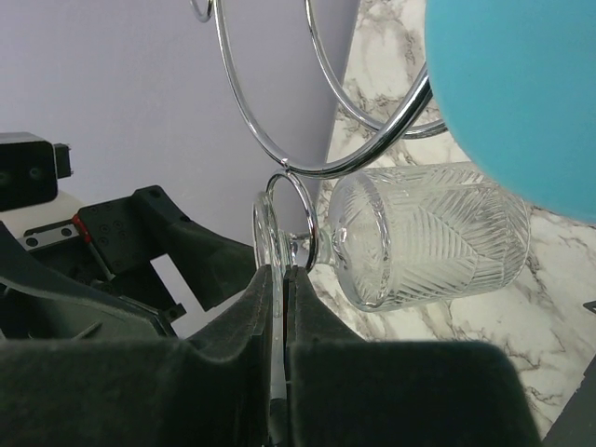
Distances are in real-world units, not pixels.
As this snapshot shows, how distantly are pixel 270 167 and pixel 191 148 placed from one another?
5.18 inches

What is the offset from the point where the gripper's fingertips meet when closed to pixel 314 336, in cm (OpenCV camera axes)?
(0.9, 0.4, -7.1)

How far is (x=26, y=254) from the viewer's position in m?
0.185

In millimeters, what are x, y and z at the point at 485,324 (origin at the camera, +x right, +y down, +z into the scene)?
(172, 91, 336)

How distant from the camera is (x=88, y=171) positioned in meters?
0.509

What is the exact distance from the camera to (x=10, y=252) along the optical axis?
181 mm

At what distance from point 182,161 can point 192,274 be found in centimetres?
34.9

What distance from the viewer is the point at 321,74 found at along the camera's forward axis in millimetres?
566

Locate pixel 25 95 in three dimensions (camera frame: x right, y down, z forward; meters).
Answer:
(-0.336, -0.160, 0.440)

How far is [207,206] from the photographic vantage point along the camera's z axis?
0.603 metres

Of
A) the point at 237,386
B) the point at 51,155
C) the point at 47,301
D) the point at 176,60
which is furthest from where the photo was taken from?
the point at 176,60

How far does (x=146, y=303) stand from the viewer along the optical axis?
9.78 inches

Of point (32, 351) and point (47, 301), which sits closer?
point (32, 351)

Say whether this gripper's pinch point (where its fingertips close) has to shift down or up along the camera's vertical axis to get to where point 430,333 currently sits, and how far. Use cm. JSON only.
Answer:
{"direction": "down", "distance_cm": 9.9}

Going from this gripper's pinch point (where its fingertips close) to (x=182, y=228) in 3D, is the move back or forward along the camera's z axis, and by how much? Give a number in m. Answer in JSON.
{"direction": "forward", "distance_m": 0.094}

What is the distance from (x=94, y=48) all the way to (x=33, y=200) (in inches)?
12.12

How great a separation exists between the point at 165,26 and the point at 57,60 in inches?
5.33

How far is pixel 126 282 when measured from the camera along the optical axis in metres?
0.241

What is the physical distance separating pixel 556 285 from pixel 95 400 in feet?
1.083

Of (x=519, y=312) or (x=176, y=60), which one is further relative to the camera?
(x=176, y=60)

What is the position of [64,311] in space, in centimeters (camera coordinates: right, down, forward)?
(-11.5, 4.1, 17.5)

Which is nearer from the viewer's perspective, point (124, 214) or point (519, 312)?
point (124, 214)

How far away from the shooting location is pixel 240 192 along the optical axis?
613 millimetres

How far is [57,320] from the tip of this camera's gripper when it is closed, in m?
0.123

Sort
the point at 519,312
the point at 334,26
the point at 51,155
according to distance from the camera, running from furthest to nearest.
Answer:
the point at 334,26 → the point at 519,312 → the point at 51,155

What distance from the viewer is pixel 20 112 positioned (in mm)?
446

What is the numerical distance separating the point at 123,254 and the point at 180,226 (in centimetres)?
4.1
